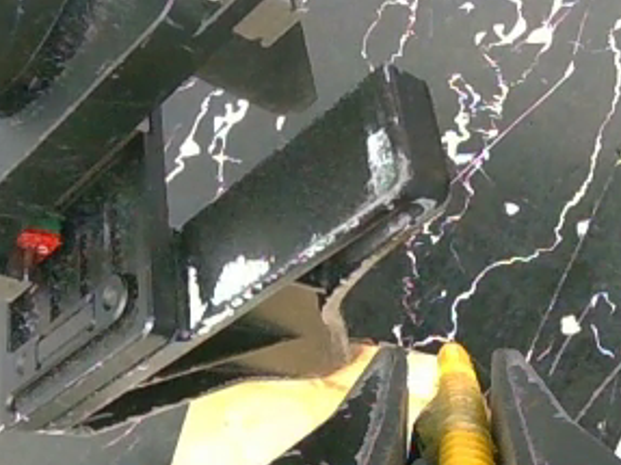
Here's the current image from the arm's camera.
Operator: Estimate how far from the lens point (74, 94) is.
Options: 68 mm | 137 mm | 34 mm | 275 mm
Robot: 137 mm
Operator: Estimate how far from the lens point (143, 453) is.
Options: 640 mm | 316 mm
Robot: 316 mm
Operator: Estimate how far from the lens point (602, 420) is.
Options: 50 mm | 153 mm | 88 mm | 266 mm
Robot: 266 mm
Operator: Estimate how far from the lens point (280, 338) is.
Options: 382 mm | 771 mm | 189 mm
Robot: 189 mm
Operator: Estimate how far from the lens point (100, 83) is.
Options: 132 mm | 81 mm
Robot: 132 mm
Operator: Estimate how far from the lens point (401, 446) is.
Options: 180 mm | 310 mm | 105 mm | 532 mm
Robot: 105 mm
